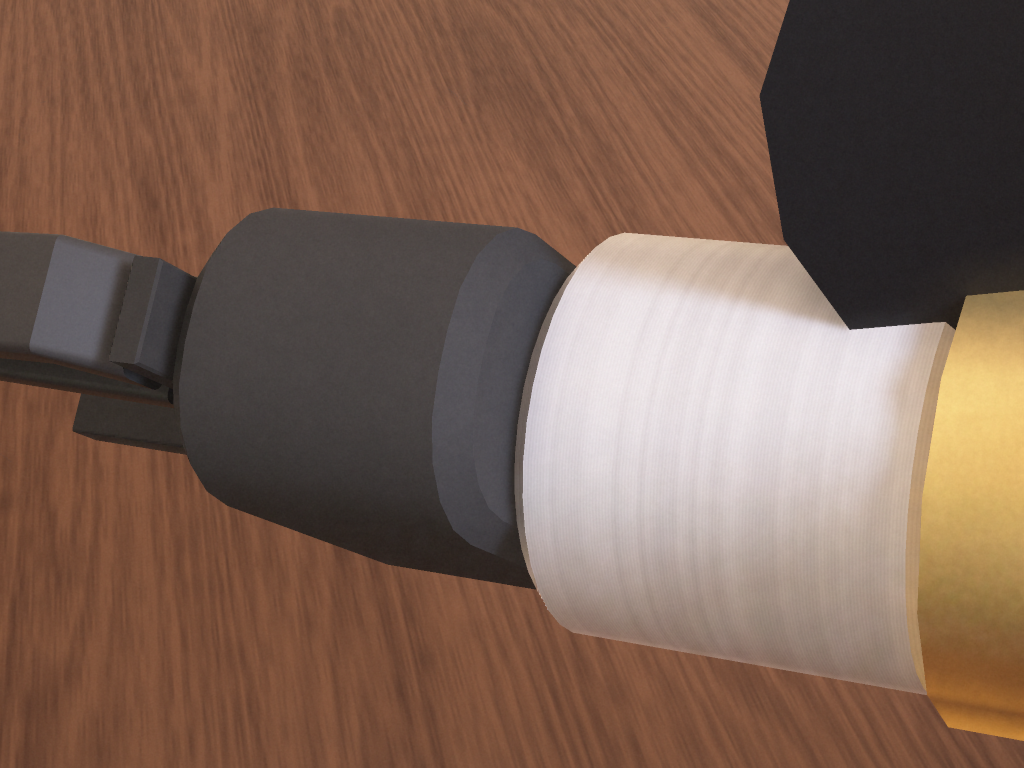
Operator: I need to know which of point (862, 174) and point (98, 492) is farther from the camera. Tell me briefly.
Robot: Farther: point (98, 492)
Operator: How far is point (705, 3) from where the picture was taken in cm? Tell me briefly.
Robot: Depth: 123.8 centimeters.
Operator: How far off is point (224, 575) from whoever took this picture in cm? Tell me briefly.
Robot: Close to 69.3 centimeters.
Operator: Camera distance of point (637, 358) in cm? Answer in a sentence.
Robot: Point (637, 358) sits about 31.9 centimeters away.
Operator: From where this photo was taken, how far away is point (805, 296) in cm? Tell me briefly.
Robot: 31.7 centimeters or so.
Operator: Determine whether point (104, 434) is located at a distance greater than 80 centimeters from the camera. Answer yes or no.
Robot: no
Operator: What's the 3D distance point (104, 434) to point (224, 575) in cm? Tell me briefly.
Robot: 25.4 centimeters
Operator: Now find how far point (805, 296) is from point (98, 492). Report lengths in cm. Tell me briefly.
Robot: Around 47.0 centimeters.
